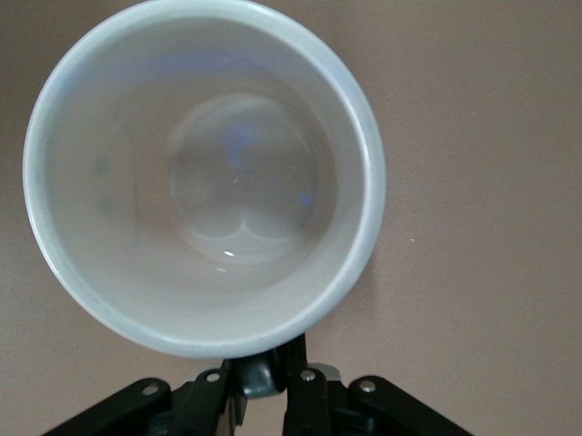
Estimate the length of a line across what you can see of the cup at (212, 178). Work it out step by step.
Physical span ≈ 10.9 cm
Edges: (24, 178), (385, 178)
Apparent span = 385 − 24 = 361 px
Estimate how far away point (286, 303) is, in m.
0.125
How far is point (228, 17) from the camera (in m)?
0.113
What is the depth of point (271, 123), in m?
0.172
